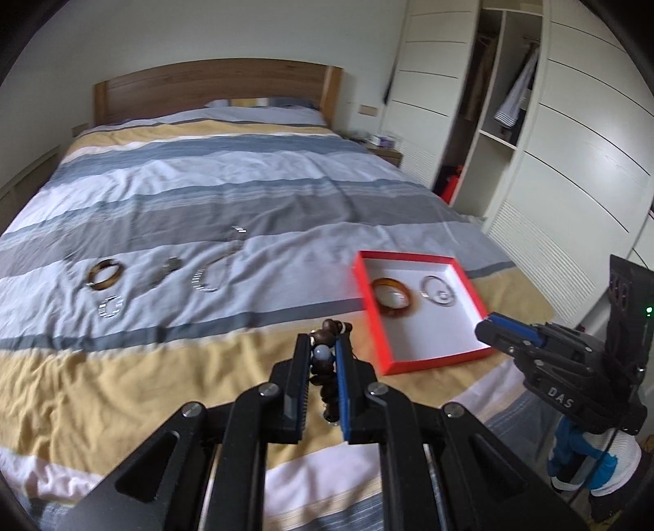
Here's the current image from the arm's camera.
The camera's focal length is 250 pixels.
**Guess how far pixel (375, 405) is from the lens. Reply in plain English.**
In this image, the depth of pixel (375, 405) is roughly 7.4 centimetres.

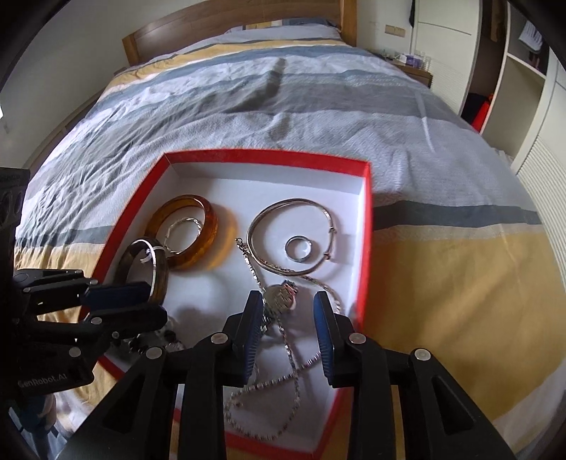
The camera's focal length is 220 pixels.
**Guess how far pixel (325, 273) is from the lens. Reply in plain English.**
In this image, the depth of pixel (325, 273) is roughly 15.2 centimetres.

